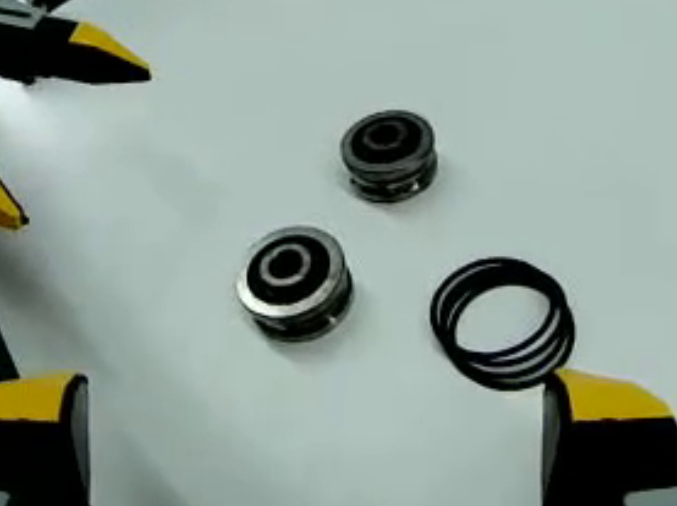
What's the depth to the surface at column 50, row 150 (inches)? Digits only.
12.6

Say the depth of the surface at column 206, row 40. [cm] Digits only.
37.2

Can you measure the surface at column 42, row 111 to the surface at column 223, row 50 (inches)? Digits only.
6.5

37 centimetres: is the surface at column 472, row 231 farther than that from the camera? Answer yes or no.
no

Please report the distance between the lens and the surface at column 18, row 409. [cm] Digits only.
7.8

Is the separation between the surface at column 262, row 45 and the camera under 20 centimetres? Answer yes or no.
no

